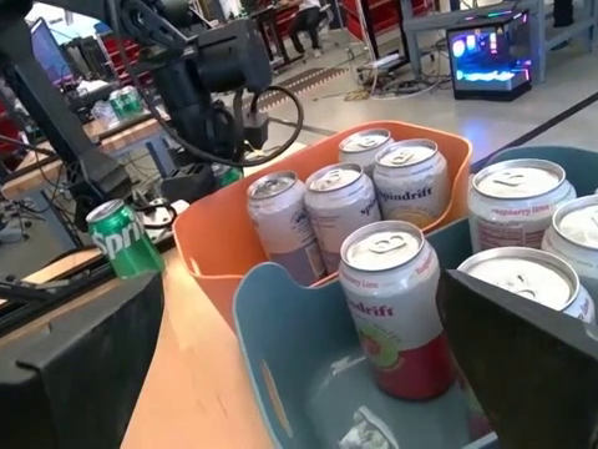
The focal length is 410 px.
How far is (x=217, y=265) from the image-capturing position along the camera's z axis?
455 millimetres

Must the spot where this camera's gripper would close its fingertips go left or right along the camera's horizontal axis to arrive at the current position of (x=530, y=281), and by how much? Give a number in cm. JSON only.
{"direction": "right", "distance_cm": 11.3}

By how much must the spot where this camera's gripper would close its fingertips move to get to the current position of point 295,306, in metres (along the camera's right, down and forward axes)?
(-0.005, 0.046, 0.212)

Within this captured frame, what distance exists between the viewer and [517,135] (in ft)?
7.590

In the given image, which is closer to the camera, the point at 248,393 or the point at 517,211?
the point at 517,211

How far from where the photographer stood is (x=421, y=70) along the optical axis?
12.520 ft

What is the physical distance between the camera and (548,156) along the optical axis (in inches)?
13.10

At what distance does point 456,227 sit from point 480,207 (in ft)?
0.140

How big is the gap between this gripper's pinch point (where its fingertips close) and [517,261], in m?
0.162

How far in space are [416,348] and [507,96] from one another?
2982 mm

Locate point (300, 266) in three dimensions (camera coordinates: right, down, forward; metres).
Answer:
(0.001, 0.043, 0.423)

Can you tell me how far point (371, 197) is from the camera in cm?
37.3

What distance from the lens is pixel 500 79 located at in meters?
2.796

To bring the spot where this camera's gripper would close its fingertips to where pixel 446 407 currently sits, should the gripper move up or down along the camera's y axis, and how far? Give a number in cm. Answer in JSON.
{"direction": "down", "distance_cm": 11.1}

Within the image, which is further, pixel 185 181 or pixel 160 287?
pixel 185 181

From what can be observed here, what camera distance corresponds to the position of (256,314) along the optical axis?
285 mm

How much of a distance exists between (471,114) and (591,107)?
642mm

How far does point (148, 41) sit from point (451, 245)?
0.359m

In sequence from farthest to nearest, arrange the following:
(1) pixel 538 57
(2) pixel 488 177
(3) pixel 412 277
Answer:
(1) pixel 538 57, (2) pixel 488 177, (3) pixel 412 277

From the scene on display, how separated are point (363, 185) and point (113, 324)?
31.0cm

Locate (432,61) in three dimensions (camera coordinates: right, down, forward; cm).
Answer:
(125.2, -153.1, 391.4)

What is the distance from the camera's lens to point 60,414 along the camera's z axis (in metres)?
0.061

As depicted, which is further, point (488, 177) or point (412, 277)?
point (488, 177)

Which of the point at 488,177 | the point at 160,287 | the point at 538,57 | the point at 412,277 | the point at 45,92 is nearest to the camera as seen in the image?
the point at 160,287

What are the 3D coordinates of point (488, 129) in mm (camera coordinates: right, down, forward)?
(1120, -565, 2489)

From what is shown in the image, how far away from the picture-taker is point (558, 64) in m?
3.014

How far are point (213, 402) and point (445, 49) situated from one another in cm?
396.2
